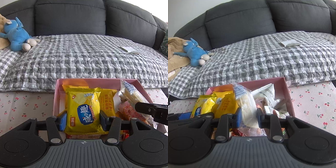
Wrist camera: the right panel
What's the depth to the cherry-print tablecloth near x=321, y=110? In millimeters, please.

199

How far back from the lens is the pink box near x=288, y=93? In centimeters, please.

21.6

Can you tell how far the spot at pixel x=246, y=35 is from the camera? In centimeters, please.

67.3

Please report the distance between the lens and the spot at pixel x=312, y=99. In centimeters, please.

23.2

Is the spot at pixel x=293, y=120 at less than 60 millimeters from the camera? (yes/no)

no

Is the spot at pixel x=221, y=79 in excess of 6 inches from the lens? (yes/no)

yes

